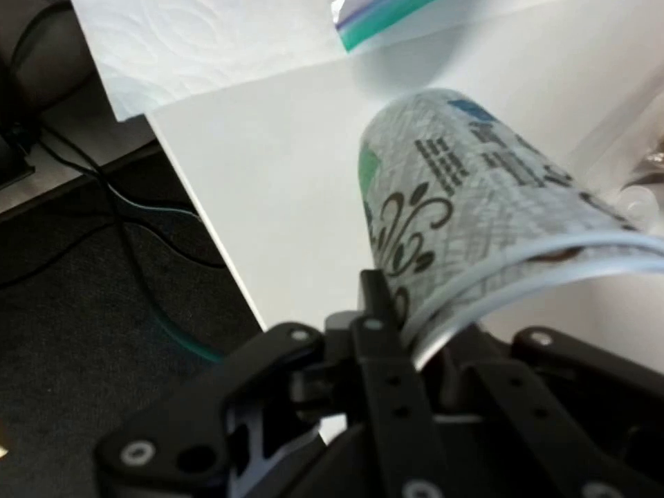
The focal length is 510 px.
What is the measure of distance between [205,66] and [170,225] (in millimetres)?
1143

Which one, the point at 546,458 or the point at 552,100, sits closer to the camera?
the point at 546,458

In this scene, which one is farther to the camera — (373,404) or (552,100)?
(552,100)

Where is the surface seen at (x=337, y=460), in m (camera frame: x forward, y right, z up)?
(0.086, 0.001, -0.036)

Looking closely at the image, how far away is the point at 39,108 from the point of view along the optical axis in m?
0.988

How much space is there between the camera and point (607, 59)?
311 millimetres

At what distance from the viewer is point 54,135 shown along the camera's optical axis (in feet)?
3.375

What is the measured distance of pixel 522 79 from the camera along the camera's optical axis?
0.959 ft

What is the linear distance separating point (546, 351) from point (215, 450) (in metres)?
0.077

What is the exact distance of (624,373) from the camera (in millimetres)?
112

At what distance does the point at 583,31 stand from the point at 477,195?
0.675 feet

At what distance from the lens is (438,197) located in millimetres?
154

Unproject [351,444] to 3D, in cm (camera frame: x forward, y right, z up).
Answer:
(8.9, 0.3, -3.4)

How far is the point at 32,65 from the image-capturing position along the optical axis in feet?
3.062

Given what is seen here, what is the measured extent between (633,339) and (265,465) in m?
0.127

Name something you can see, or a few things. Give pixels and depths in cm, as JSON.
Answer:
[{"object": "table", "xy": [277, 201], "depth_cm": 26.8}, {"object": "tilted cup", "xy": [470, 187], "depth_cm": 15.1}]

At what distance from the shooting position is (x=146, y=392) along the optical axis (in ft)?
4.986

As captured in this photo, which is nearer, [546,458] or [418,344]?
[546,458]
